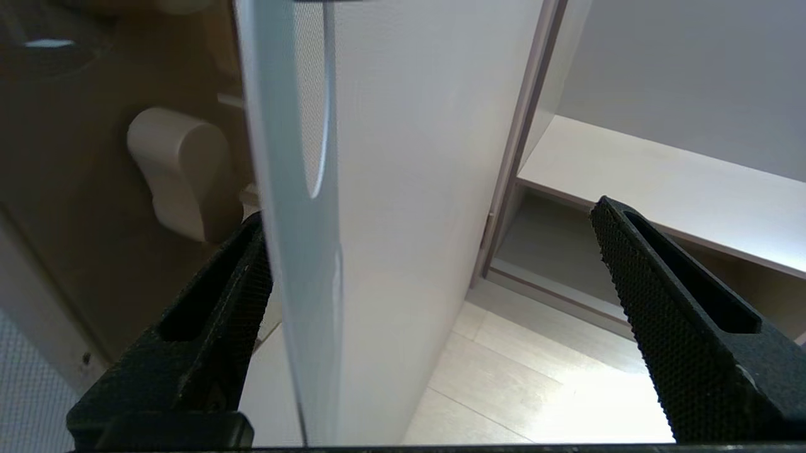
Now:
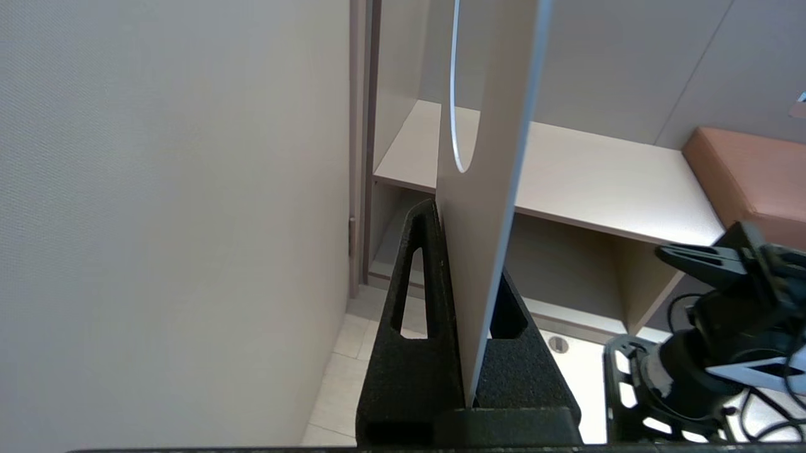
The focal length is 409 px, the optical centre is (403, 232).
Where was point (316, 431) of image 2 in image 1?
[435, 395]
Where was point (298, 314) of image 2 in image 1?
[452, 283]
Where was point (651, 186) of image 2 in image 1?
[798, 222]
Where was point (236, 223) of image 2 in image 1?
[453, 189]
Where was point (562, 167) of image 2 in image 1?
[698, 191]
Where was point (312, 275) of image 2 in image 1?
[463, 252]
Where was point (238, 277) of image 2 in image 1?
[443, 233]
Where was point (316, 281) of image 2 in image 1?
[463, 259]
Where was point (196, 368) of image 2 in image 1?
[413, 293]
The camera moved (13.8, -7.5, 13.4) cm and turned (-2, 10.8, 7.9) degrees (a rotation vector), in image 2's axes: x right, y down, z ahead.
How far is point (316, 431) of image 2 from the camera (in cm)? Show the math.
Match in image 1: (435, 395)
Lens distortion: small
With the camera's turn undone = (435, 395) rotated by (2, -10.8, -7.9) degrees = (379, 378)
Parallax in x = 379 - 316 = 63 px
Pixels from centre = 379 - 403 = -24 px
Depth = (focal length * move right - pixels from centre * move ahead) / parallax = (409 * 13.8 - (-24) * 13.4) / 63 = (5644.2 - (-321.6)) / 63 = 5965.8 / 63 = 94.7 cm
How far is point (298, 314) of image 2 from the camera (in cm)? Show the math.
Match in image 1: (452, 283)
Lens distortion: small
With the camera's turn undone = (452, 283) rotated by (2, -10.8, -7.9) degrees = (380, 266)
Parallax in x = 380 - 298 = 82 px
Pixels from centre = 380 - 403 = -23 px
Depth = (focal length * move right - pixels from centre * move ahead) / parallax = (409 * 13.8 - (-23) * 13.4) / 82 = (5644.2 - (-308.2)) / 82 = 5952.4 / 82 = 72.6 cm
